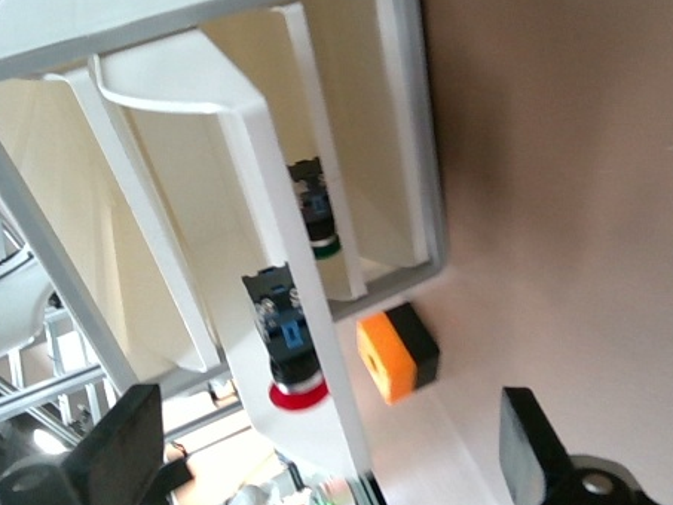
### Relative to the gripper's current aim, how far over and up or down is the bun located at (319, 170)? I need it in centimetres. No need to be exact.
not found

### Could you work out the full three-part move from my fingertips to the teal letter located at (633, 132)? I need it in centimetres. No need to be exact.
not found

